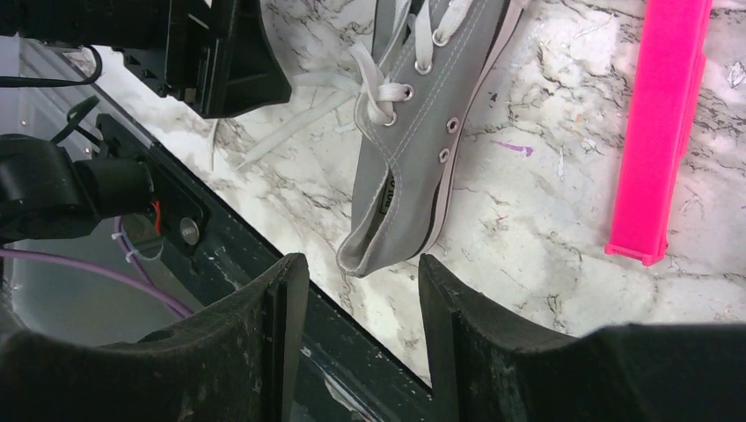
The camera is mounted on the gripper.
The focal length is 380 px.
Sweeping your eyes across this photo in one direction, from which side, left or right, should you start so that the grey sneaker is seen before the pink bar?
left

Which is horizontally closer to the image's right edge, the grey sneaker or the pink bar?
the pink bar

